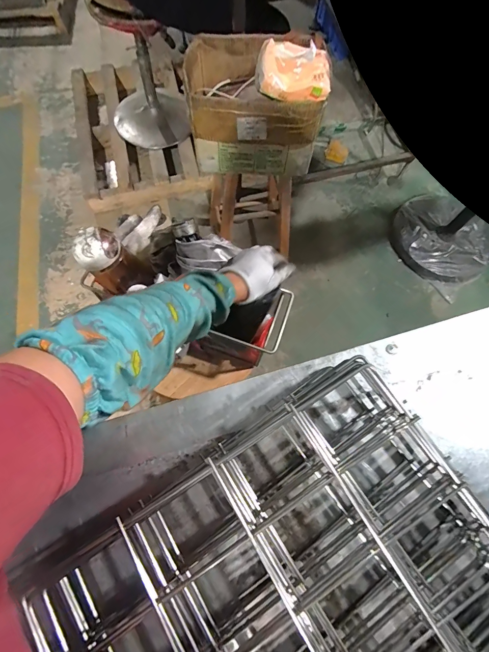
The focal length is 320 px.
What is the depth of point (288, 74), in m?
0.577
